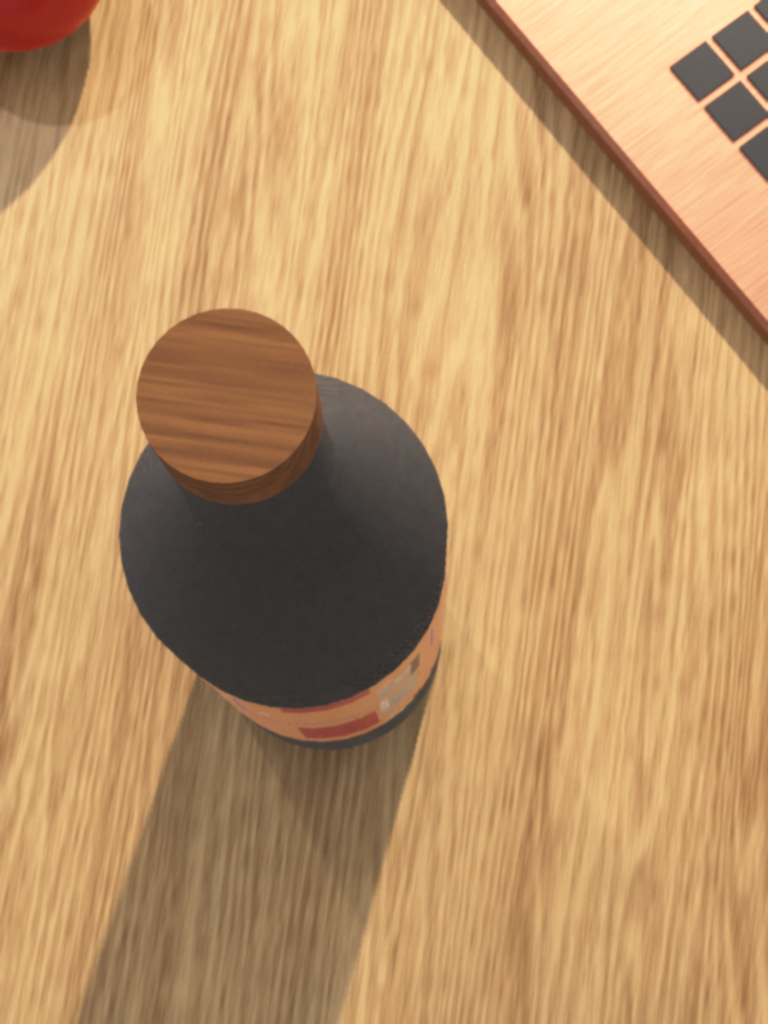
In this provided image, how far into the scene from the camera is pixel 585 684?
57.6cm

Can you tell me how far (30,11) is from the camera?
0.582 metres

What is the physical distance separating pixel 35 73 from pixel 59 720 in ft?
0.766

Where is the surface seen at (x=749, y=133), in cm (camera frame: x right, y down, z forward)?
(12.7, -13.1, 60.1)

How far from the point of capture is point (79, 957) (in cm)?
56.2

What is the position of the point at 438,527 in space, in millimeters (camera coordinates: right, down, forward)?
(12, 4, 393)

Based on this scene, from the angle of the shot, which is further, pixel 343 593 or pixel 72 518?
pixel 72 518

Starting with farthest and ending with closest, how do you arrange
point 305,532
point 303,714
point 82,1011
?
point 82,1011, point 303,714, point 305,532

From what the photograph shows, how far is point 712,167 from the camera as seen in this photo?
59.9 centimetres

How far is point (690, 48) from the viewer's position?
1.994 ft

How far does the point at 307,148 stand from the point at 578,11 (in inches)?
4.22

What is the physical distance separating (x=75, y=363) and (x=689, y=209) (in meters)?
0.219

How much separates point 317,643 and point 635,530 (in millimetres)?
234

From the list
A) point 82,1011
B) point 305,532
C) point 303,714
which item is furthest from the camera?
point 82,1011

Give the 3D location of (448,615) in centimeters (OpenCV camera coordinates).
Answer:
(2.2, 3.5, 58.1)

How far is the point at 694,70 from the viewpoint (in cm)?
60.5

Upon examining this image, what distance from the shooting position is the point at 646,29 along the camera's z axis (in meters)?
0.610

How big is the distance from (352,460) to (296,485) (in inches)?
1.98

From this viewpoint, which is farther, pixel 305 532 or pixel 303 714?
pixel 303 714

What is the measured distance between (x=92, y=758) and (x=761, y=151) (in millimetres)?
308

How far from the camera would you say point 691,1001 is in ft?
1.818

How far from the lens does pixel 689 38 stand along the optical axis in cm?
60.9
